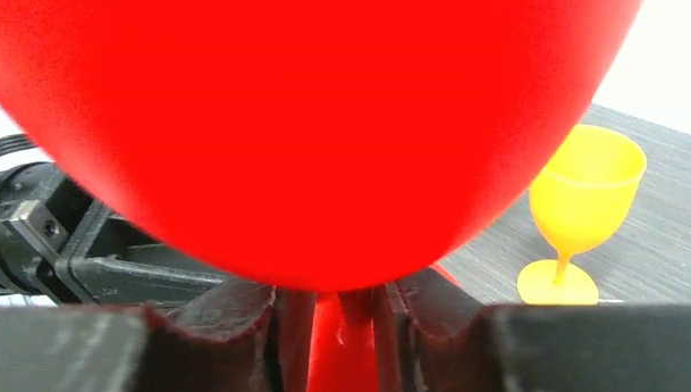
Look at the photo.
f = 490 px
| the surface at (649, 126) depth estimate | 683mm |
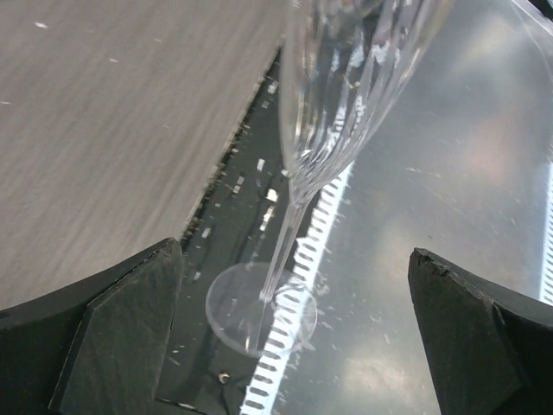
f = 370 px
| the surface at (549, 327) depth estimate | 65mm |
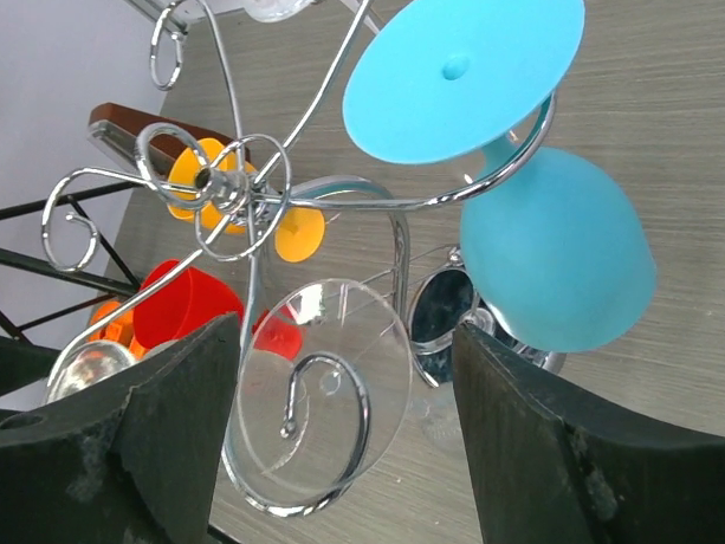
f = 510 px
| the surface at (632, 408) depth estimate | 401mm |
